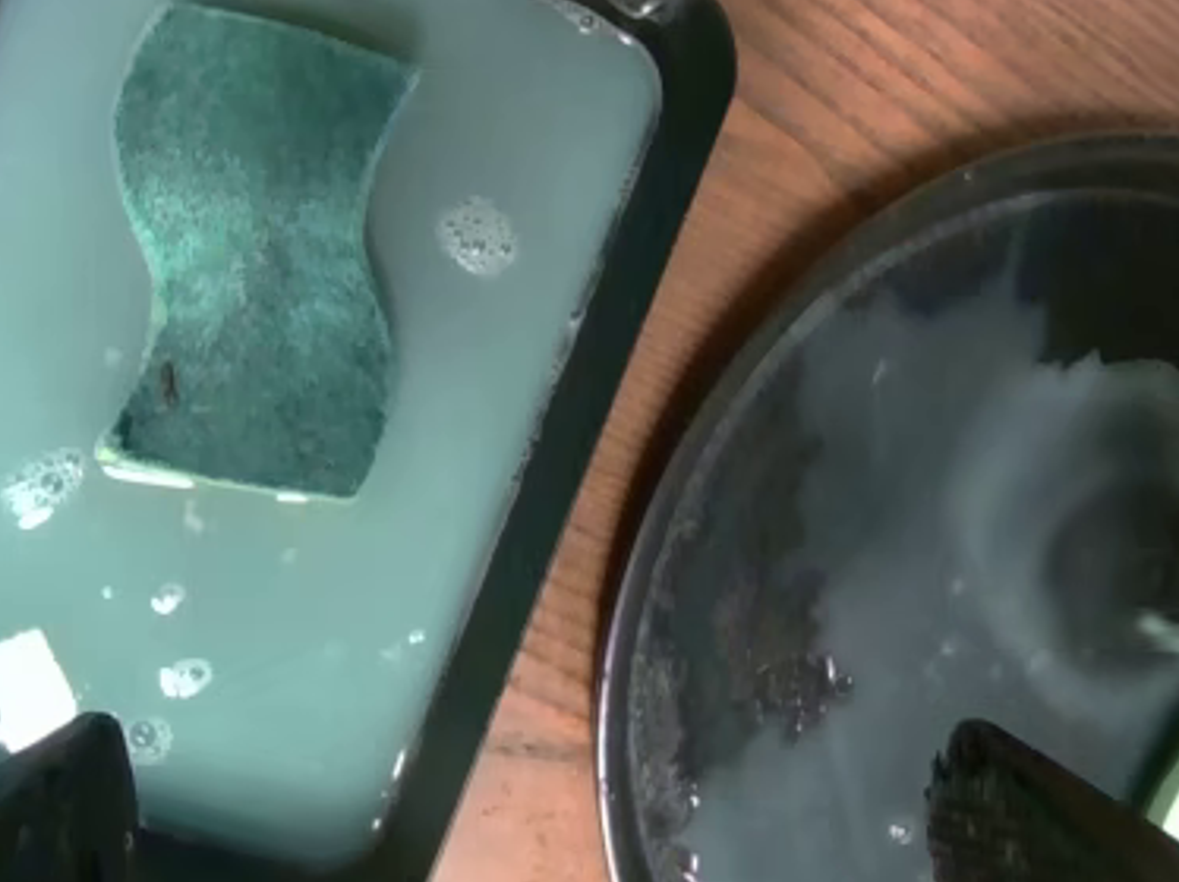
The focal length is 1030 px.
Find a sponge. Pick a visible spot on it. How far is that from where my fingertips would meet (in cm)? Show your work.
Where the fingertips would meet: at (524, 774), depth ≈ 9.5 cm
Sponge: at (260, 253), depth ≈ 24.9 cm
Ahead = object depth - fingertip depth = 24.9 - 9.5 = 15.4 cm
Right of the fingertips ≈ -6.6 cm
Down from the fingertips ≈ -7.2 cm
Total distance = √(ahead² + right² + down²) = √(15.4² + (-6.6)² + (-7.2)²) = 18.2 cm
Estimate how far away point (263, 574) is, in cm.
28.1
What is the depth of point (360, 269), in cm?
26.1
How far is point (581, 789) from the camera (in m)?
0.317
